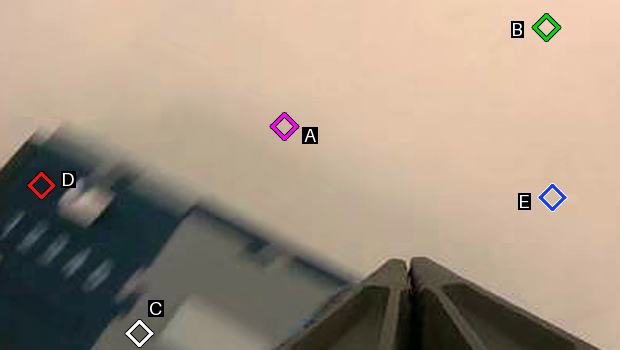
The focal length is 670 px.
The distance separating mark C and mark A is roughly 7.9 inches.
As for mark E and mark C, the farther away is mark E.
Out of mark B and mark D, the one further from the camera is mark B.
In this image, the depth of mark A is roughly 19.3 inches.
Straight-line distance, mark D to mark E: 12.4 inches.
